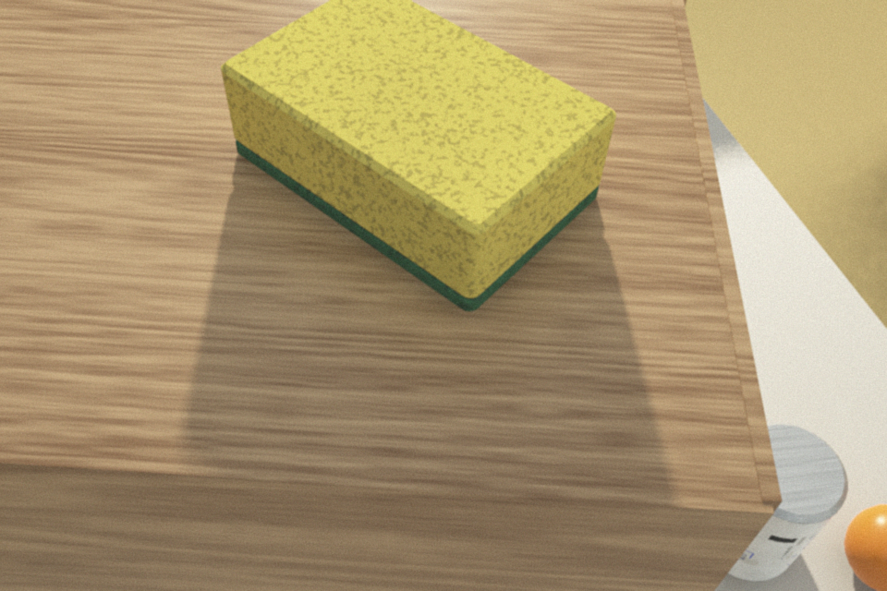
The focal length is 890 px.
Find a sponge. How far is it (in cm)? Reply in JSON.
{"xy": [419, 139], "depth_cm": 27.1}
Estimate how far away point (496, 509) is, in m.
0.25
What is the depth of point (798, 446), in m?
0.60
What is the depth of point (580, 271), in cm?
29.3
